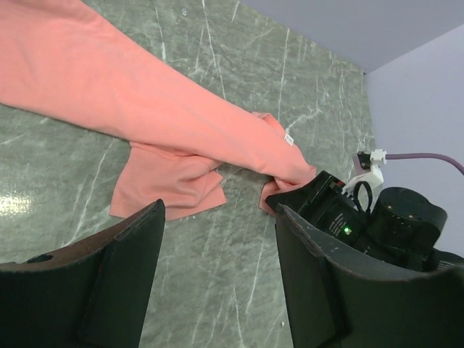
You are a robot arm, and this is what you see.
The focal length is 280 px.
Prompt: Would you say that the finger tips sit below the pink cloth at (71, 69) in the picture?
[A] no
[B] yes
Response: [B]

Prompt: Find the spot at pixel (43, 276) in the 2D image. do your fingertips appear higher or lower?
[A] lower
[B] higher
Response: [B]

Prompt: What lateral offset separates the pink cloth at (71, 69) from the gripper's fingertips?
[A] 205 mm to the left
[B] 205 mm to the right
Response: [A]

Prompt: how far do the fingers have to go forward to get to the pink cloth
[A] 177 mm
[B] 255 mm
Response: [B]

